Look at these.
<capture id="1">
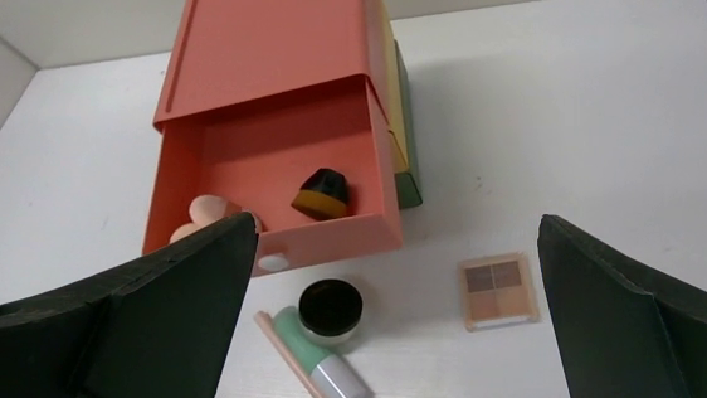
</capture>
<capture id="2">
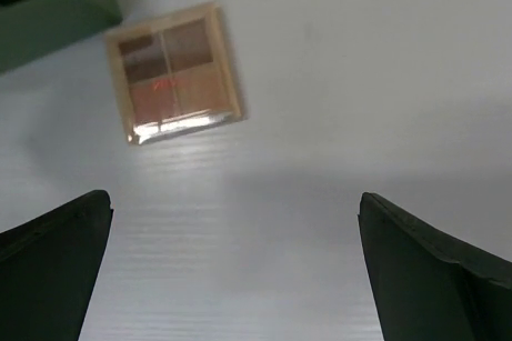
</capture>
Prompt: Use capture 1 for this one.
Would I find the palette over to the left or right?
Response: Right.

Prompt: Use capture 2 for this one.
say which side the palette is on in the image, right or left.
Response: Left.

